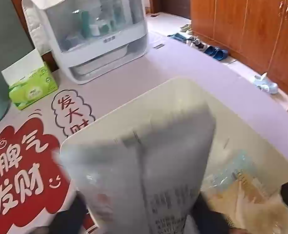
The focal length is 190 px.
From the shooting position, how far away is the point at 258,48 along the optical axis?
1457 mm

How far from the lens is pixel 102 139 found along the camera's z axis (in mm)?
299

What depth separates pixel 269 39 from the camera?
1.313m

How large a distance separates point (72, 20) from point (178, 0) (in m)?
2.728

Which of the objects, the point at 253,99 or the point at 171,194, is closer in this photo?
the point at 171,194

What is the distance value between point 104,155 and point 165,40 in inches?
23.76

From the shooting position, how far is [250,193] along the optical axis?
22.5 centimetres

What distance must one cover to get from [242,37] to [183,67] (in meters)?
1.491

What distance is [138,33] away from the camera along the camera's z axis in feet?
1.551

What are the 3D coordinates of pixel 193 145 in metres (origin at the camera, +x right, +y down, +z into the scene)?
(0.021, 0.012, 0.078)

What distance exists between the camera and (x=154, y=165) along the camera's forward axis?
77 mm

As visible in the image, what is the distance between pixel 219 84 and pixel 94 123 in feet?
1.041

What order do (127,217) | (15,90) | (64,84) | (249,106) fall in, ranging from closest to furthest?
(127,217) < (249,106) < (15,90) < (64,84)

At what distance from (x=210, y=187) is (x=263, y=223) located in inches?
3.77

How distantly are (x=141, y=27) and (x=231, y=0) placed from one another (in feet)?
4.952

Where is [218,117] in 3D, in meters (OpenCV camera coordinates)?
(0.121, -0.003, 0.297)

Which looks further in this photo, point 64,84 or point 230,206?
point 64,84

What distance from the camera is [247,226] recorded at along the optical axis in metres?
0.192

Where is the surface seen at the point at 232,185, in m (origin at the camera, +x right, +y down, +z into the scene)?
(0.126, 0.092, 0.238)

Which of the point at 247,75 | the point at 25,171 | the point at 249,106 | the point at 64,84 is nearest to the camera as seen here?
the point at 25,171

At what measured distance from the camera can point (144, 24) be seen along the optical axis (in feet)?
1.546

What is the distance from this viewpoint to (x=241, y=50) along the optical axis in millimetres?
1648

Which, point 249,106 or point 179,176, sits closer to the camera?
point 179,176
